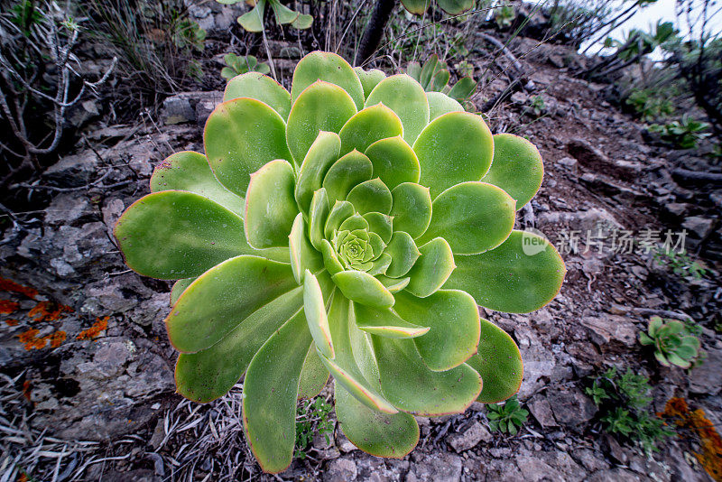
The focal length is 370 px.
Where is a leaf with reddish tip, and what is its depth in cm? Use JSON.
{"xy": [180, 236], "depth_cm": 21.1}
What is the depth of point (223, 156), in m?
0.212
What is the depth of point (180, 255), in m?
0.213
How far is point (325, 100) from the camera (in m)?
0.221
